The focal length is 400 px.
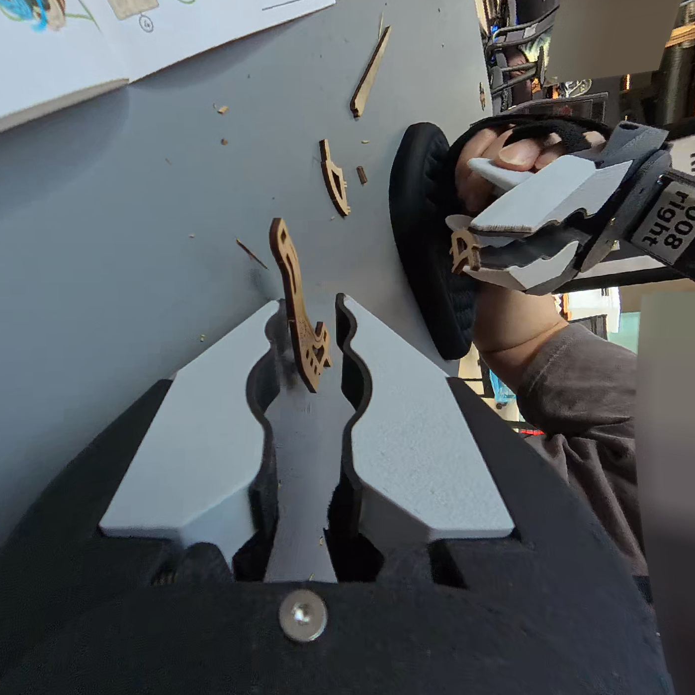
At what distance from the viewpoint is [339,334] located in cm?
12.7

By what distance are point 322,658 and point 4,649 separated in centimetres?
4.1

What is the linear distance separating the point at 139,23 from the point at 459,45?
1.483 feet

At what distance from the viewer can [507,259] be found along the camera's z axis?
0.618 feet

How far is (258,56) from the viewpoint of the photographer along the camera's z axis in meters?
0.14

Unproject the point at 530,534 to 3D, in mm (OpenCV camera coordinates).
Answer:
(28, 29, 66)

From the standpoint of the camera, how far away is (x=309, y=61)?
0.577ft

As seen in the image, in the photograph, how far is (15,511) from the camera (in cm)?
7.7

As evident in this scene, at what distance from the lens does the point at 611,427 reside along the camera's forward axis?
405 millimetres

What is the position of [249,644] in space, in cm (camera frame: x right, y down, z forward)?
(-1.2, 3.5, 4.8)

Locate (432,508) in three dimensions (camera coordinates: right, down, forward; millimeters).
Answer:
(14, 26, 69)

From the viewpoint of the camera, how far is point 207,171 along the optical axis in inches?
4.82

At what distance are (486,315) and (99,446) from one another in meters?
0.43

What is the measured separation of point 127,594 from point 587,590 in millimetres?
64

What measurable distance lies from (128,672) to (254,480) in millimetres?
31

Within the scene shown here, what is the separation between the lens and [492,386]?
2.23 m

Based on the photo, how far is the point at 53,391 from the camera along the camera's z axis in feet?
0.27
